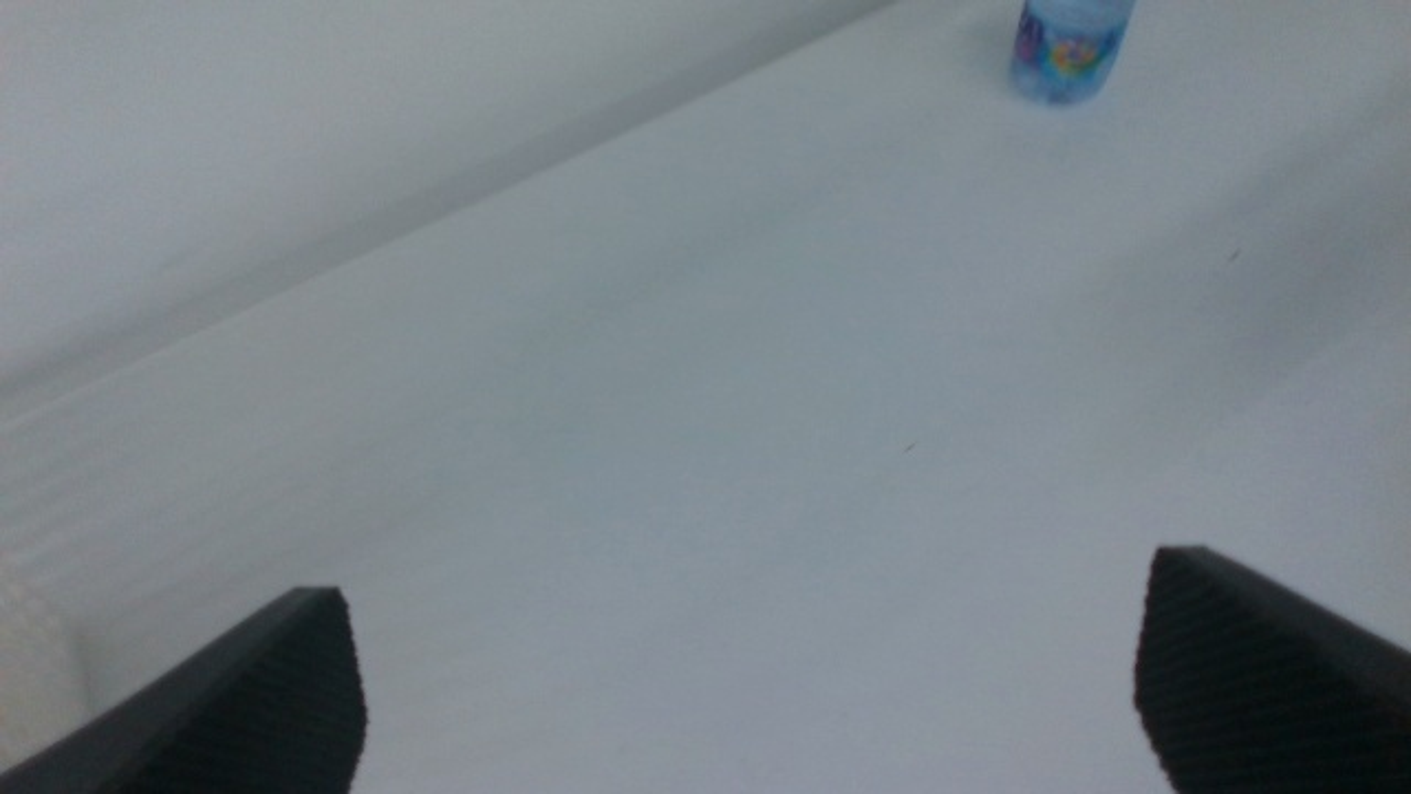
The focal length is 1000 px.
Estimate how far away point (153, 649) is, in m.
0.501
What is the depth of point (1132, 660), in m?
0.467
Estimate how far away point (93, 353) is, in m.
0.609
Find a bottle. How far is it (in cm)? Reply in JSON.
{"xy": [1074, 54], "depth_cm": 63.6}
